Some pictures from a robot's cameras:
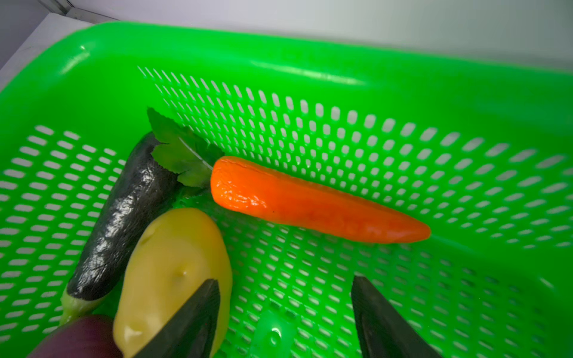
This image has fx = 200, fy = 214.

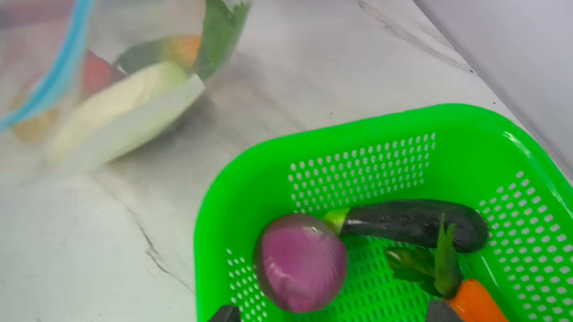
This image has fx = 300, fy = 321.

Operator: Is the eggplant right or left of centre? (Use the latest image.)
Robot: right
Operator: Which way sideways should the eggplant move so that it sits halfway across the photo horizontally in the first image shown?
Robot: right
